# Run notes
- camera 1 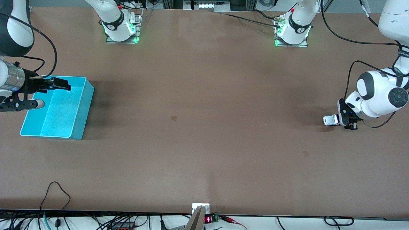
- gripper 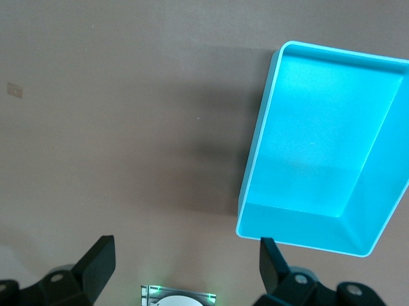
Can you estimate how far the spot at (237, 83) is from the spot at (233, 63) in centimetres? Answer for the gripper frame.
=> approx. 3.4 centimetres
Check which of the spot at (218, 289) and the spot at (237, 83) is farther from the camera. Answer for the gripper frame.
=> the spot at (218, 289)
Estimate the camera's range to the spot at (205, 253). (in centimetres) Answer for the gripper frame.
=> approx. 58.7 centimetres
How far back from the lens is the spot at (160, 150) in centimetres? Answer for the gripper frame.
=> approx. 49.2 centimetres
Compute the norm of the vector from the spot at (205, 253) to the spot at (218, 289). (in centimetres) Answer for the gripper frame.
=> approx. 12.6 centimetres
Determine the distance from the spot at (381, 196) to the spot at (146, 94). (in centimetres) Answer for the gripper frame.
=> approx. 44.5 centimetres
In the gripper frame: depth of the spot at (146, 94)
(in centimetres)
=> approx. 45.1 centimetres
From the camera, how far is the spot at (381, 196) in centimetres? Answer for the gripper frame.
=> approx. 41.3 centimetres
